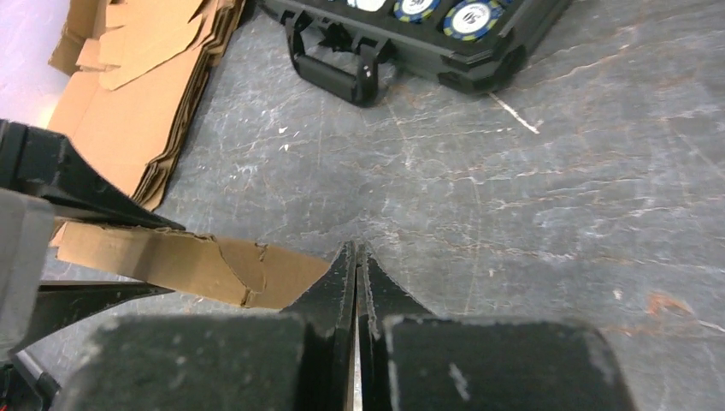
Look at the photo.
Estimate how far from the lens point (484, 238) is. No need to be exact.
~0.26 m.
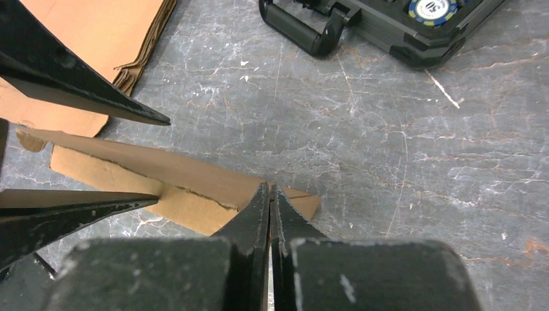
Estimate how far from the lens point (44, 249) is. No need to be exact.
~0.37 m.
